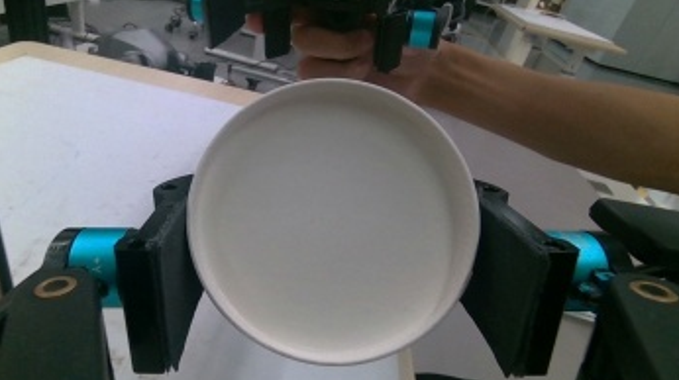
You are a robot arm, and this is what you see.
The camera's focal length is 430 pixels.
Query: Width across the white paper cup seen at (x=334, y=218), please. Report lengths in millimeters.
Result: 58 mm
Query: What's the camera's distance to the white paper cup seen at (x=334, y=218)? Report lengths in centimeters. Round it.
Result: 9 cm
